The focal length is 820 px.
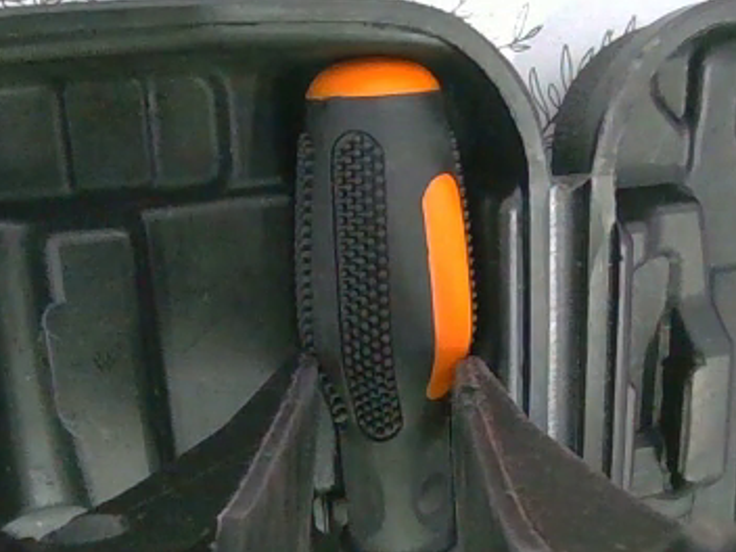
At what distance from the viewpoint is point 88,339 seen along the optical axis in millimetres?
131

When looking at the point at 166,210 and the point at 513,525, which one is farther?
the point at 166,210

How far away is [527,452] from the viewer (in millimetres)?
98

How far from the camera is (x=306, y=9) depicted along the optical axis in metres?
0.123

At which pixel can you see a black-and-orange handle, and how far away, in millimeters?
(381, 285), 135 millimeters

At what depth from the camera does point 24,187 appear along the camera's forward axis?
0.450ft

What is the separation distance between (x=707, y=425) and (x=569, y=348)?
1.69 inches

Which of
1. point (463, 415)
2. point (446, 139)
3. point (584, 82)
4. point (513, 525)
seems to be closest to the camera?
point (513, 525)

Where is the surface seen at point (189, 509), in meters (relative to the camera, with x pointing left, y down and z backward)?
(0.018, 0.023, -0.081)

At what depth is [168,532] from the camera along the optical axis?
0.074 meters

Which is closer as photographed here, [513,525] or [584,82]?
[513,525]

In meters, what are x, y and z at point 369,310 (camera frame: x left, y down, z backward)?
(0.000, 0.006, -0.136)

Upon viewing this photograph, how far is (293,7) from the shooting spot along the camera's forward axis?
4.80 inches

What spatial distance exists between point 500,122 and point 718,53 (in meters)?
0.062

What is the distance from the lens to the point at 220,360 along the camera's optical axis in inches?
5.68

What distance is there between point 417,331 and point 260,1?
0.058 meters

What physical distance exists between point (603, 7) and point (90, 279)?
0.371 feet

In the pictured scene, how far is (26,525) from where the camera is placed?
0.138 m
